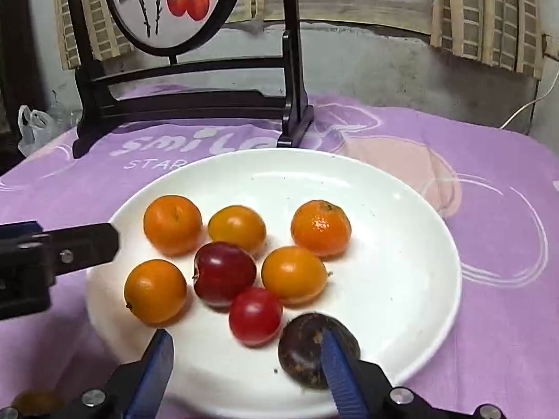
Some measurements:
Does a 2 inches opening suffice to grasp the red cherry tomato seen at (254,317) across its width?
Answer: yes
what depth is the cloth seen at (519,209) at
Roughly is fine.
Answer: Maybe 9 inches.
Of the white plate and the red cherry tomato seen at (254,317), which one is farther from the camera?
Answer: The white plate is further away.
